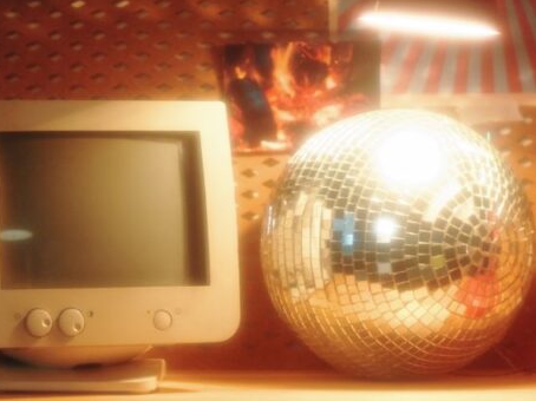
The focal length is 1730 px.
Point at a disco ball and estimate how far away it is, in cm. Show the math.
Location: (398, 244)
Opposite edges: (280, 181), (518, 307)
Apparent size = sqrt((518 - 280)^2 + (307 - 181)^2) = 269 px
Actual size ≈ 24.4 cm
Depth = focal length * actual size / apparent size = 1730 * 24.4 / 269 = 156.9 cm
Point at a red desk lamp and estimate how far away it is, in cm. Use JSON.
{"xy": [475, 15], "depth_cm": 156.1}
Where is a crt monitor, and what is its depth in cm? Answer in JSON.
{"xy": [90, 229], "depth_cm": 160.0}
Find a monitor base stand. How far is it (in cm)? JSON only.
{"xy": [73, 379], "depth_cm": 156.5}
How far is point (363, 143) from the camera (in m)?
1.58
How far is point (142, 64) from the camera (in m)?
1.81
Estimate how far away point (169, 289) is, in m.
1.59
